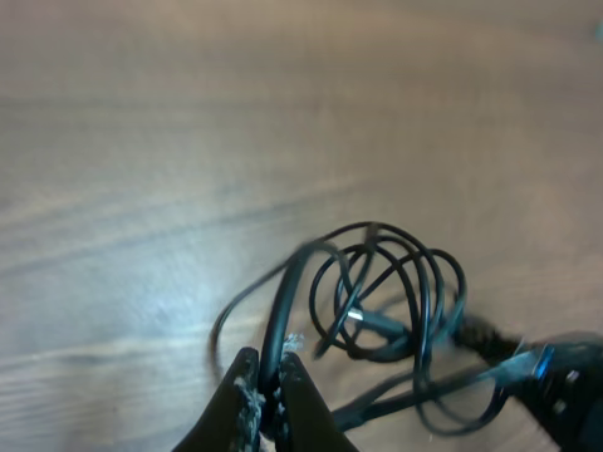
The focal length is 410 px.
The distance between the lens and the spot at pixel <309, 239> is 0.399 m.
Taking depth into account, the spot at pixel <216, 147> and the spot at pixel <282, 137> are 0.072 m apart.
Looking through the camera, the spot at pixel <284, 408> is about 0.067 m away.
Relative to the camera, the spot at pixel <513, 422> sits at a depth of 0.435 m.
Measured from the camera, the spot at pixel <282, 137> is 0.421 m away.
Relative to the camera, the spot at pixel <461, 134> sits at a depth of 0.535 m.
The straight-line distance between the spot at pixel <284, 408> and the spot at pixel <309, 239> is 0.333 m.
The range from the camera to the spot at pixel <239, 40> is 0.437 m.
